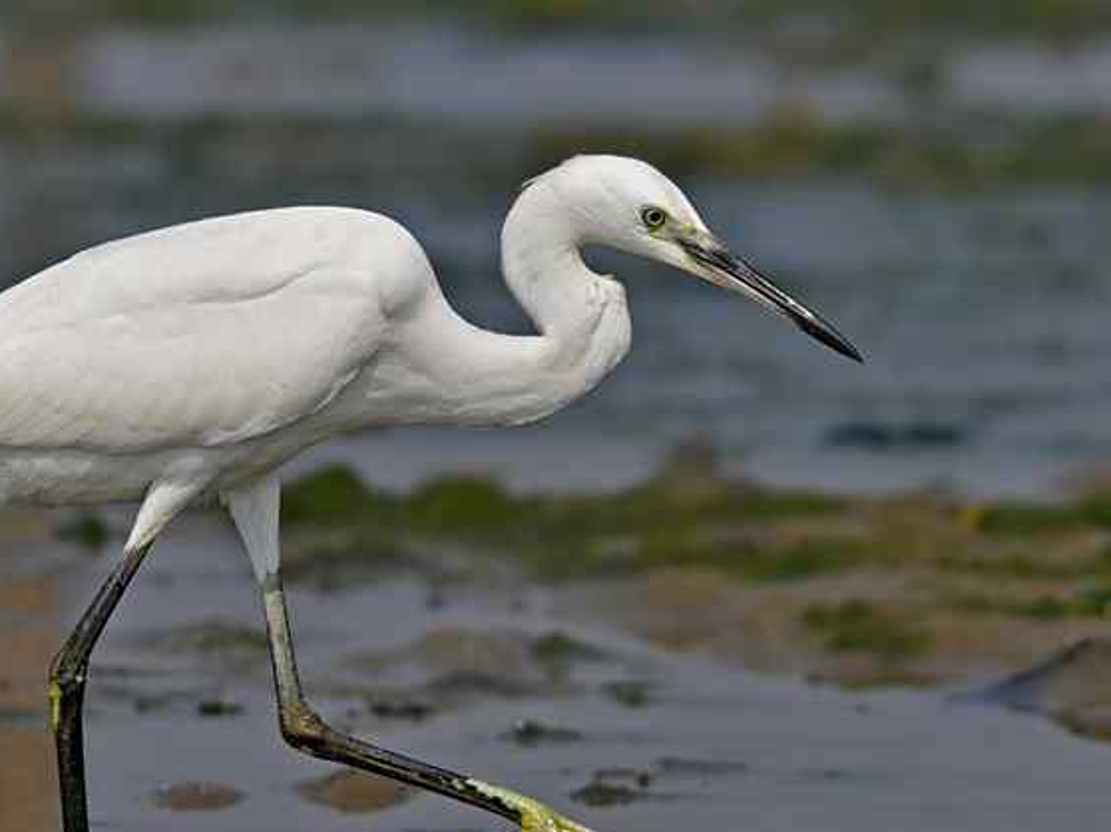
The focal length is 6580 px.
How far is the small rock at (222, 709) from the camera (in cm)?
2021.9
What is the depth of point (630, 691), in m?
20.86
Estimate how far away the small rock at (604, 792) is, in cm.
1829.7
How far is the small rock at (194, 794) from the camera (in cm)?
1825.0
